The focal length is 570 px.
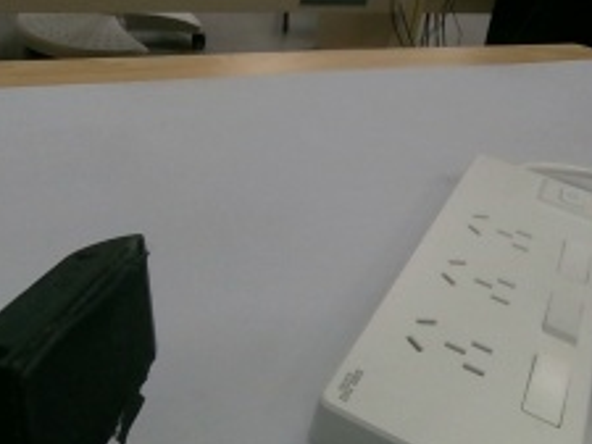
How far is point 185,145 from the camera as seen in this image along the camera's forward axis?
0.357 m

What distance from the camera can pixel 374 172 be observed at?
358mm

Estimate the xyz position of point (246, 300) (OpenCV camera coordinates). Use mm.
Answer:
(-22, 35, 255)

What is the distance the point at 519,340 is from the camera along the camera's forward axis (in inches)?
8.65

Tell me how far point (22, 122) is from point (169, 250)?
0.152 metres

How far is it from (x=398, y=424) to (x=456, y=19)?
175.6 centimetres

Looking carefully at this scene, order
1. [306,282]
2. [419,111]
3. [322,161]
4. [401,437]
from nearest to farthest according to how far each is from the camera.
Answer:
[401,437], [306,282], [322,161], [419,111]

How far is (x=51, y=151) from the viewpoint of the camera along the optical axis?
33.4cm

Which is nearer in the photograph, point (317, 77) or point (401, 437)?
point (401, 437)

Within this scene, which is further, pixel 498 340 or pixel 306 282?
pixel 306 282

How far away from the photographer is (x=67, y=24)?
1.751m

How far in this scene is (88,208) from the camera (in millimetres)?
295

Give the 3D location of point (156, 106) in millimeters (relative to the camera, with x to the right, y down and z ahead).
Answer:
(-94, -78, 394)

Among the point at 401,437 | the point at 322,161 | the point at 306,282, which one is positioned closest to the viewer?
the point at 401,437

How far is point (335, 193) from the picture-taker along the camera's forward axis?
1.093 feet

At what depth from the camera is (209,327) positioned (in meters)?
0.240

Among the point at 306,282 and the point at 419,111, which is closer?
the point at 306,282

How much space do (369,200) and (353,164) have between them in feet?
0.136

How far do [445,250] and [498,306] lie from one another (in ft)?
0.121

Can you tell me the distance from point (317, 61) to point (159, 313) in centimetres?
36.8

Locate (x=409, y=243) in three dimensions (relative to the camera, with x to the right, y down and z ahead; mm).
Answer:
(61, 11, 302)

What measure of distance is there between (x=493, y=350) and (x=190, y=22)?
1940 mm

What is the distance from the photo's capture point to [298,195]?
1.073ft
